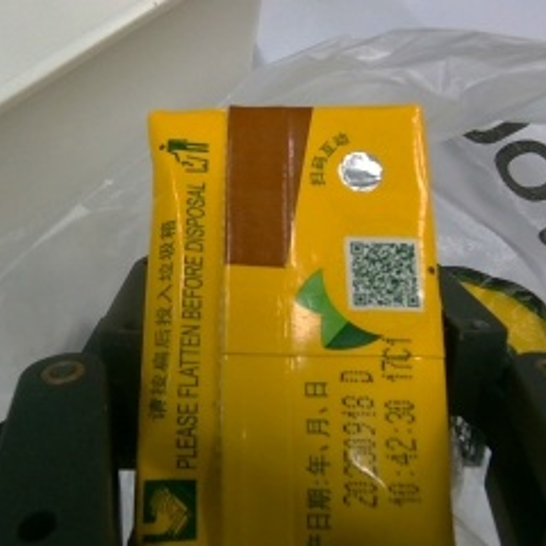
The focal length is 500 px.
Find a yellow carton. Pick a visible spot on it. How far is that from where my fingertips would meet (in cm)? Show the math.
Where the fingertips would meet: at (292, 310), depth ≈ 11.2 cm
Yellow carton: at (292, 444), depth ≈ 7.1 cm
Forward = object depth - fingertip depth = 7.1 - 11.2 = -4.1 cm
Right of the fingertips ≈ -0.3 cm
Down from the fingertips ≈ 1.6 cm
Straight-line distance = √(forward² + right² + down²) = √((-4.1)² + (-0.3)² + 1.6²) = 4.4 cm
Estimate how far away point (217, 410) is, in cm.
7.3
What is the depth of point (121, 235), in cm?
14.6
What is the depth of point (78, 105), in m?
0.15
